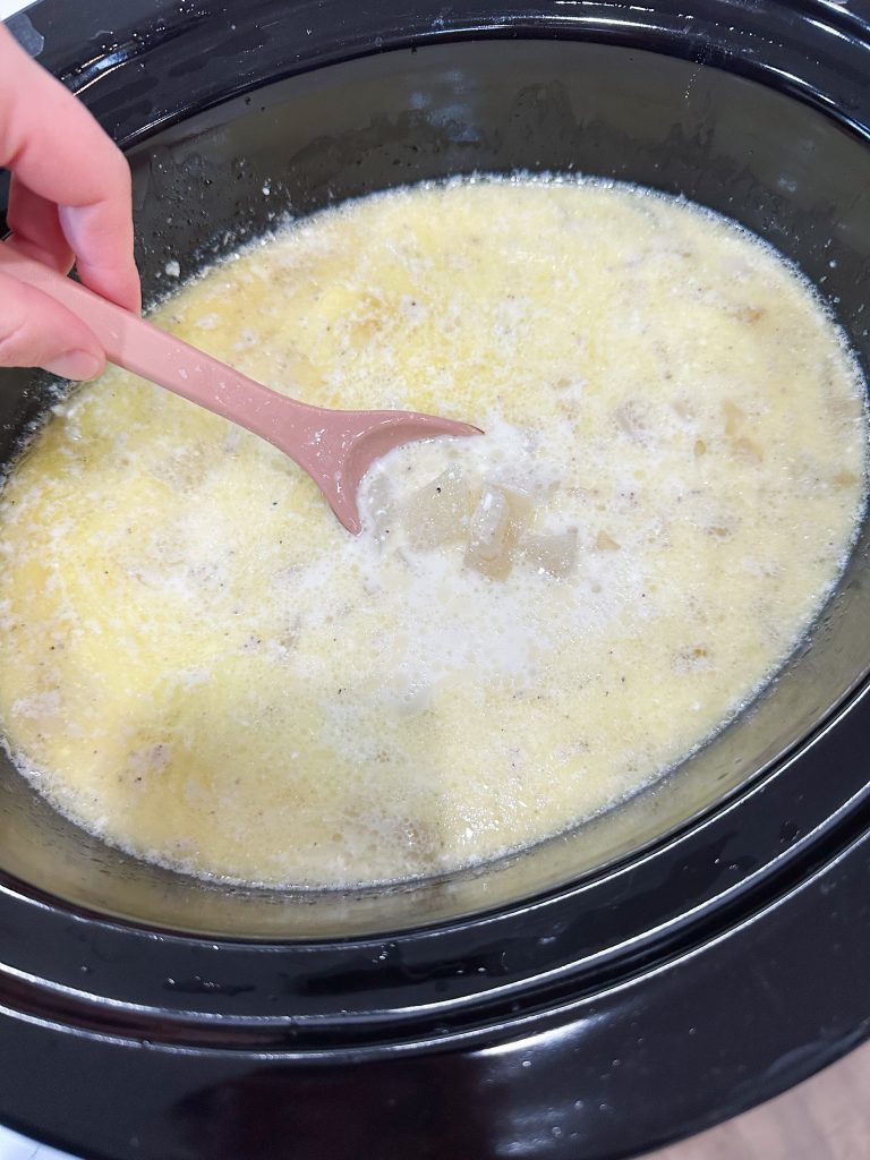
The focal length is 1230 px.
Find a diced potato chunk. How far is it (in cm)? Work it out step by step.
Location: (496, 530)
Opposite edges: (485, 576), (509, 488)
Size in the image = √((509 − 485)² + (576 − 488)²) = 91 px
Physical size ≈ 2.5 cm
Depth = focal length × physical size / size in the image = 1230 × 2.5 / 91 = 33.8 cm
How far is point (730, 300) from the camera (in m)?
0.365
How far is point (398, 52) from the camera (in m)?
0.349
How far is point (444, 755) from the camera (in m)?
0.321
